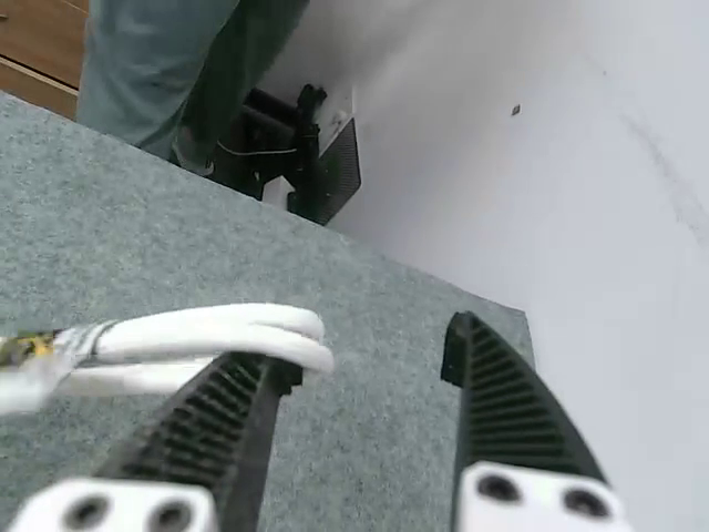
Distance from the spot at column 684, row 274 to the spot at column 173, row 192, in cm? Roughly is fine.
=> 50 cm
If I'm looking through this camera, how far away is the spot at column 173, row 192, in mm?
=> 449 mm
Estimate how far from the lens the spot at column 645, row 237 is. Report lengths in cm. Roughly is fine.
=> 55 cm
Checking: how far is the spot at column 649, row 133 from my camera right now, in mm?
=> 585 mm
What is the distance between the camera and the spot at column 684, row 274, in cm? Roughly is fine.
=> 50 cm
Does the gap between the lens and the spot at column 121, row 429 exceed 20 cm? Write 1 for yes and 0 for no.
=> 1
